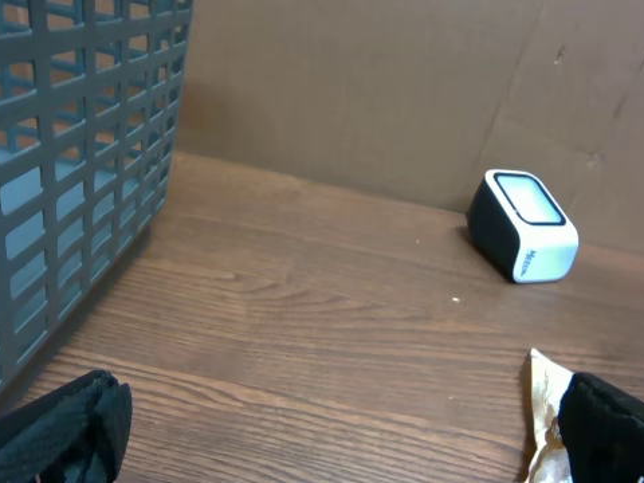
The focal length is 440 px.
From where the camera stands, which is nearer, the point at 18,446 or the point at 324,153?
the point at 18,446

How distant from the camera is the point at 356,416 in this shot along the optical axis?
0.959 feet

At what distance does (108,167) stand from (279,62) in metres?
0.35

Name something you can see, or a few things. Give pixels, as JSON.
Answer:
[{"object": "bag", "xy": [549, 403]}, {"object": "basket", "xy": [34, 173]}]

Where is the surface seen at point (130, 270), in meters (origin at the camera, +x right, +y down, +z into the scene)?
(-0.164, 0.025, 0.377)

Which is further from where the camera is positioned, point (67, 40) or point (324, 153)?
point (324, 153)

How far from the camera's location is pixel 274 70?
0.56m

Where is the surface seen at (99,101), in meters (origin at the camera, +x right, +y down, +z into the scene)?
(-0.127, -0.080, 0.251)

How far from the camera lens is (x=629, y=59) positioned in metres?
0.51

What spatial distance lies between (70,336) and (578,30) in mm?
601

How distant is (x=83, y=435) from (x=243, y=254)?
0.35 meters

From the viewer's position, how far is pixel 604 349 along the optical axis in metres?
0.41

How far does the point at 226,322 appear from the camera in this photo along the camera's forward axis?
344mm

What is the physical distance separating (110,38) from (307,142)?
39.3cm

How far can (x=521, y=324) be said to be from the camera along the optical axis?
41.9 cm

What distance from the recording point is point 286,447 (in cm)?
26.4

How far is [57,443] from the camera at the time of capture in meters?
0.07

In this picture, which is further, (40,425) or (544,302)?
(544,302)
